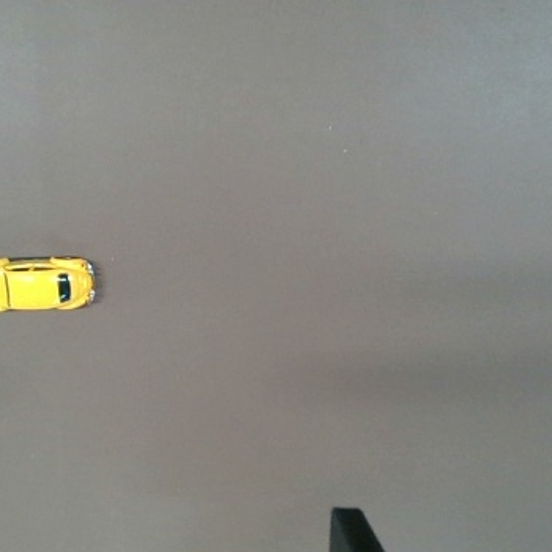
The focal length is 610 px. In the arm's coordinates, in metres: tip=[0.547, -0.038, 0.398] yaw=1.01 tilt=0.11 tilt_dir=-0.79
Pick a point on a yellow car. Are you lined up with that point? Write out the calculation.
Yellow car: at (22, 281)
Going straight down, the gripper lands at: (190, 268)
Gap right in the picture ~ -0.142 m
Gap up in the picture ~ -0.004 m
Picture right, in the arm's axes = (cos(yaw), sin(yaw)) = (cos(1.01), sin(1.01)) = (0.532, 0.847)
Picture up, in the arm's axes = (-sin(yaw), cos(yaw)) = (-0.847, 0.532)
Move = gap right * picture right + gap up * picture up = -0.142 * (0.532, 0.847) + (-0.004) * (-0.847, 0.532) = (-0.072, -0.122) m
Target = tip + move = (0.547, -0.038) + (-0.072, -0.122) = (0.475, -0.160) m
Distance to move = sqrt((-0.072)**2 + (-0.122)**2) = 0.142 m
Lined up (within 0.02 m)? 0.142 >= 0.02, so no
